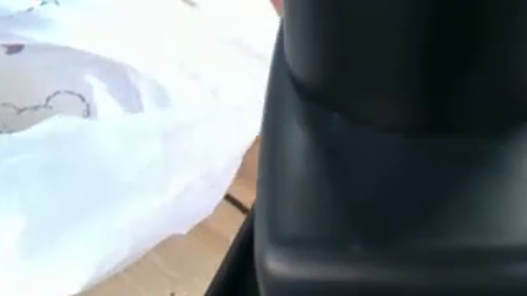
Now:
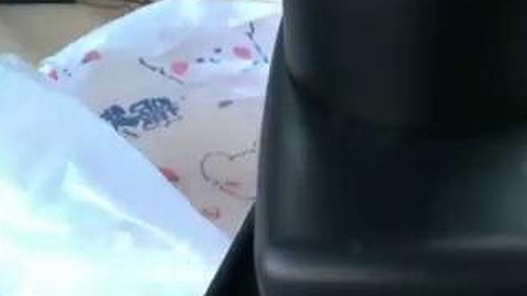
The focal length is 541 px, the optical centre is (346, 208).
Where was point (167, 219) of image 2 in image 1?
out of view
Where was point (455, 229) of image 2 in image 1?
on the gripper
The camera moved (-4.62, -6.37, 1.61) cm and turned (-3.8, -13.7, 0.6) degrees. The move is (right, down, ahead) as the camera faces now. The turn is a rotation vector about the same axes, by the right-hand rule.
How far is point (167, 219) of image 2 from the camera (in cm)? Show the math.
Match in image 1: out of view, so can't triangulate
Estimated depth ≈ 20.1 cm
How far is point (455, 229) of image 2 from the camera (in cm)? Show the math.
Match in image 1: it moves with the camera, so can't triangulate
Estimated depth ≈ 5.2 cm
